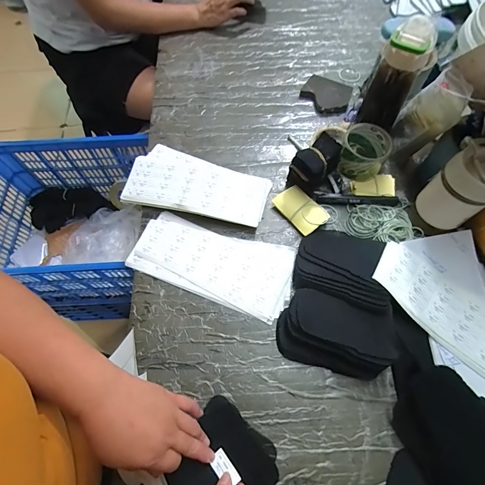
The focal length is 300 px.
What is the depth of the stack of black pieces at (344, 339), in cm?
45.3
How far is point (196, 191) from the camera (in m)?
0.560
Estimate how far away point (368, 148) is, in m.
0.536
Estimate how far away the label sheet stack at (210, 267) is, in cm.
52.6
